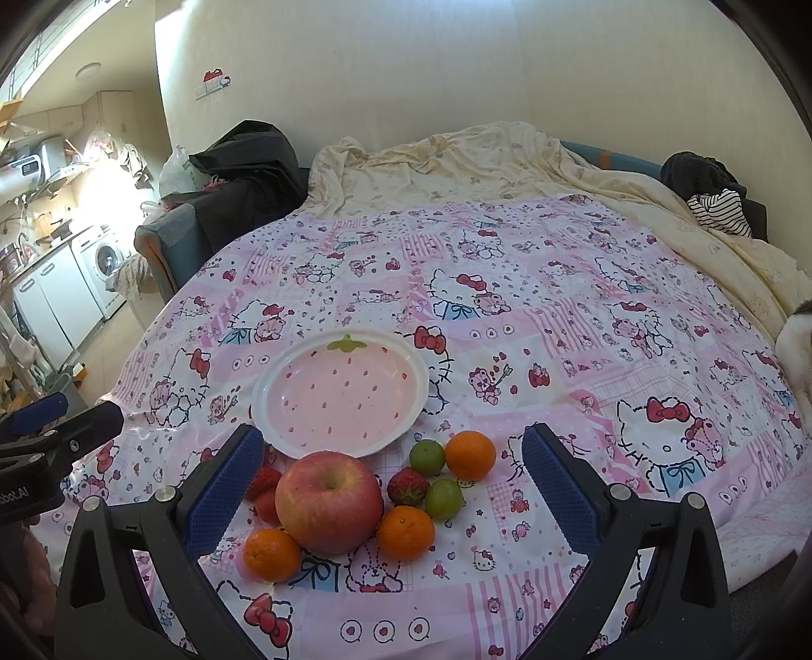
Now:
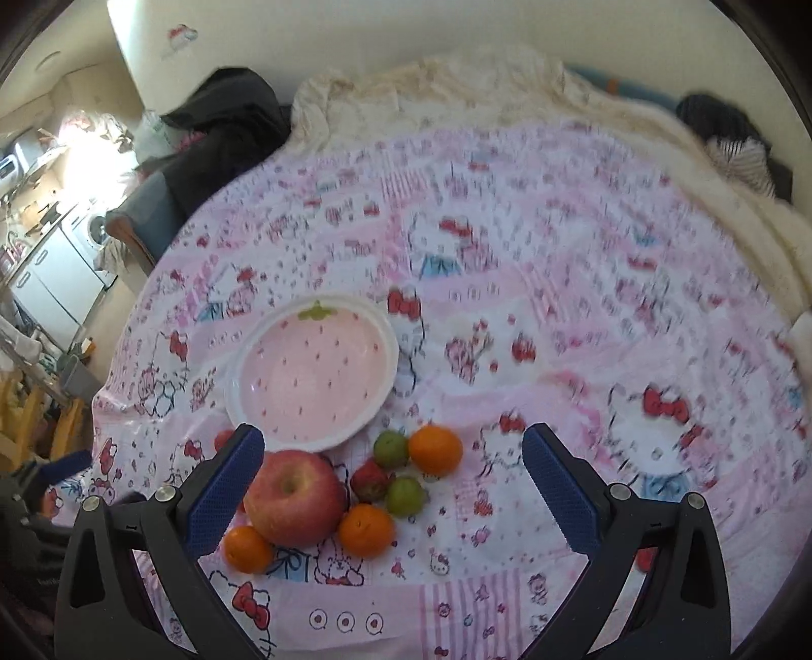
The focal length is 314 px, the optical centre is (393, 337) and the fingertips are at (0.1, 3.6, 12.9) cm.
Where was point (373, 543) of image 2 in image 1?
[416, 543]
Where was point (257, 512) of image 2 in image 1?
[295, 506]
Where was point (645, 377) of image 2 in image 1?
[647, 391]
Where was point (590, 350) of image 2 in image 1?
[597, 372]
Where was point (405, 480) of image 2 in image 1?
[445, 481]
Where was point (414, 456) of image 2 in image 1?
[450, 461]
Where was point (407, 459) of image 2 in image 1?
[442, 466]
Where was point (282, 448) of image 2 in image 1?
[318, 450]
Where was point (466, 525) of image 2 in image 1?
[505, 522]
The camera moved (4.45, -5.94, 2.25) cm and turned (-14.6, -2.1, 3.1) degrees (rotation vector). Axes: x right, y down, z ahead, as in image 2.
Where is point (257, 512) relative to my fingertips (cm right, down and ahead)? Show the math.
In image 1: (295, 506)
Lens distortion: too large to triangulate
Estimated depth ≈ 18.6 cm
Right of the camera ≈ -9.9 cm
Down from the camera ≈ 12.7 cm
Offset = (right, down, depth) − fingertips = (-9.9, 12.7, 18.6) − (0.1, 3.6, 12.9) = (-10.0, 9.1, 5.7) cm
If I closed now, would that point be between the fingertips? no
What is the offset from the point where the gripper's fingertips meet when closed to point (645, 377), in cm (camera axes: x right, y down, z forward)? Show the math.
In image 1: (647, 391)
Lens distortion: large, but it has little effect on this depth
With the camera's turn undone = (647, 391) rotated by (14.6, 2.1, -3.1) degrees = (666, 296)
Parallax in y = 296 − 377 = -81 px
Pixels from centre = 296 − 337 = -41 px
Depth = (focal length × move down − pixels from centre × move ahead) / parallax = (314 × (-5.94) − (-41) × 2.25) / (-81) = (-1865.16 − (-92.25)) / (-81) = -1772.91 / (-81) = 21.9 cm
Right of the camera ≈ 23.4 cm
Down from the camera ≈ 3.7 cm
Offset = (right, down, depth) − fingertips = (23.4, 3.7, 21.9) − (0.1, 3.6, 12.9) = (23.3, 0.1, 9.0) cm
If I closed now, would that point be between the fingertips? no
